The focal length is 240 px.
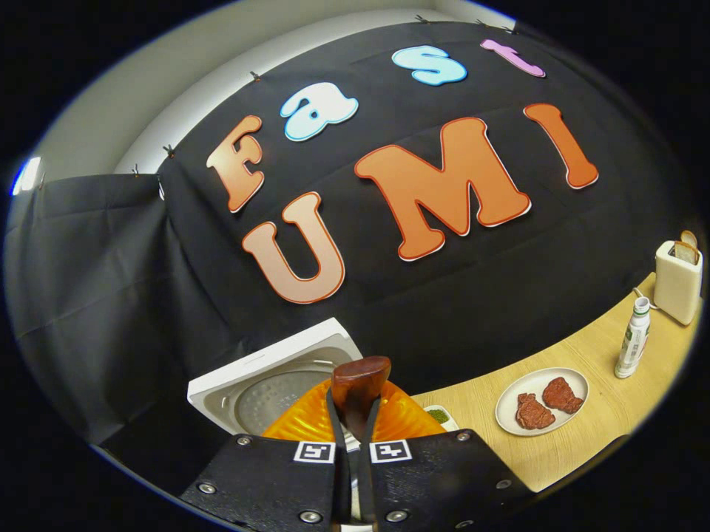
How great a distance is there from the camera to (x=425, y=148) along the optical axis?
507 mm

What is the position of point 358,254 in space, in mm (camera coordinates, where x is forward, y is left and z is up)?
(624, -9, 34)

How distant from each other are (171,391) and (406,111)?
113.3 centimetres

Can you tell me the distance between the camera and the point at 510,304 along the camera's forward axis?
52.8 cm

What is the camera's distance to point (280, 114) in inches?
23.23

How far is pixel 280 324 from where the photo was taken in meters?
0.767

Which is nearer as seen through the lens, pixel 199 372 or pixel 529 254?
pixel 529 254

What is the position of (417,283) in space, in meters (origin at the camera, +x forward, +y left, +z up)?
(0.595, -0.161, -0.050)

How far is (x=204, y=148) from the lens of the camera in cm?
70.4

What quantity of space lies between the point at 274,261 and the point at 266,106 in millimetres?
624

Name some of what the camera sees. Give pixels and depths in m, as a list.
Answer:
- wooden spoon (359,385): 0.105 m

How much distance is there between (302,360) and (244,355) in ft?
2.304

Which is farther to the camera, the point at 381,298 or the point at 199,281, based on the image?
the point at 199,281

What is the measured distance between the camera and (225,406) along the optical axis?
0.208 metres

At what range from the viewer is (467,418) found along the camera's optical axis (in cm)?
38.0

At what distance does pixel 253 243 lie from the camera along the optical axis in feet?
2.363

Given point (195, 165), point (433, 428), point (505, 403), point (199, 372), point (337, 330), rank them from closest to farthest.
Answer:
1. point (433, 428)
2. point (337, 330)
3. point (505, 403)
4. point (199, 372)
5. point (195, 165)

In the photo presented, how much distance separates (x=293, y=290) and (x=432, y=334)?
0.436 metres
